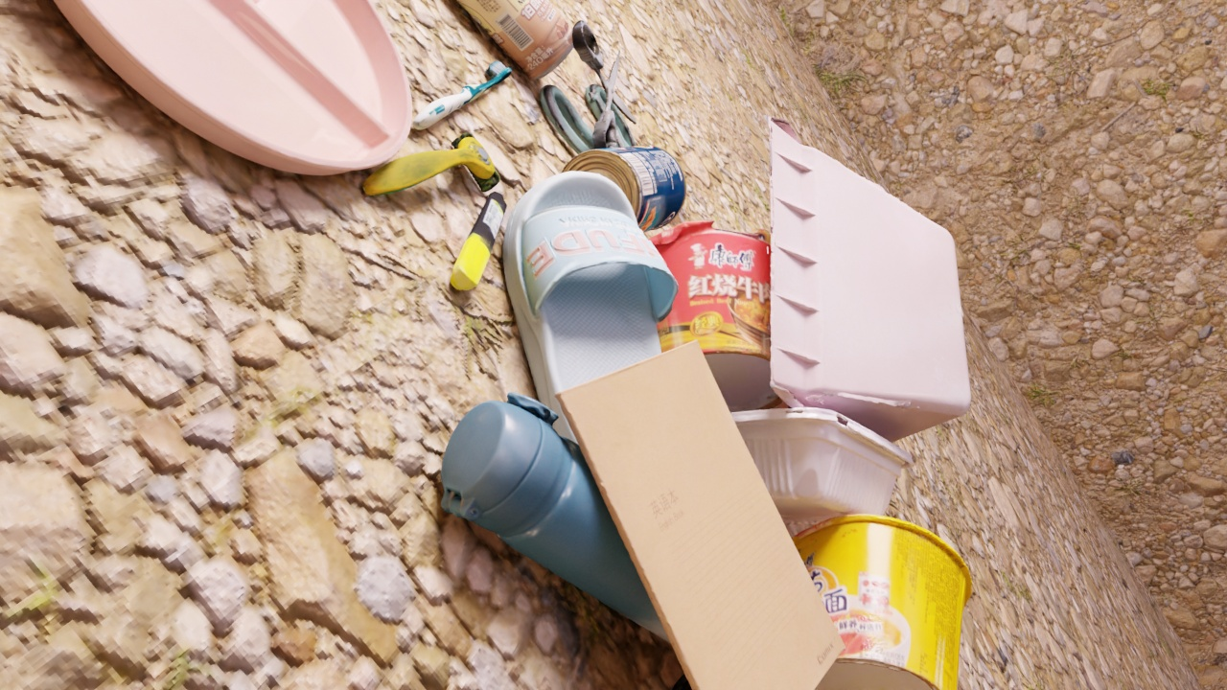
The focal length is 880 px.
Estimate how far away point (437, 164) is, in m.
0.55
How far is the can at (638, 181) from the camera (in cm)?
72.9
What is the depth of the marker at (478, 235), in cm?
57.8
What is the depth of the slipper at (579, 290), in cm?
56.5
